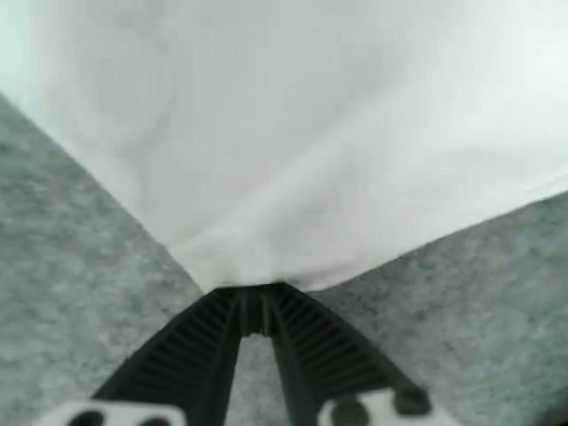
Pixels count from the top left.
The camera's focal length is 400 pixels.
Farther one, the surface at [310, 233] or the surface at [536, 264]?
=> The surface at [536, 264].
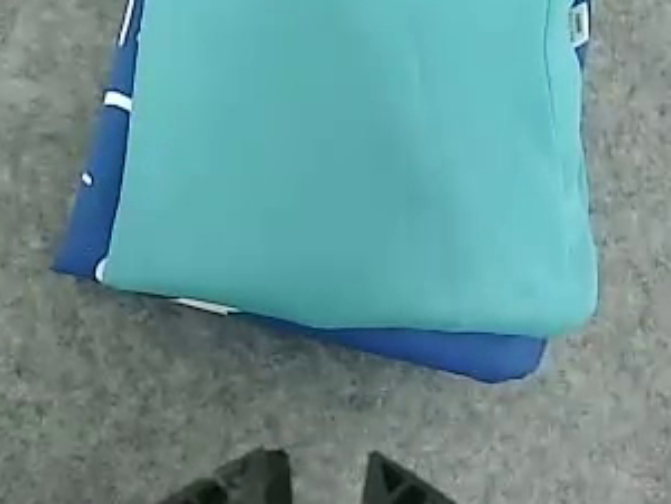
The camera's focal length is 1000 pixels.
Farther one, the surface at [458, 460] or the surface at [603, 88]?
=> The surface at [603, 88].
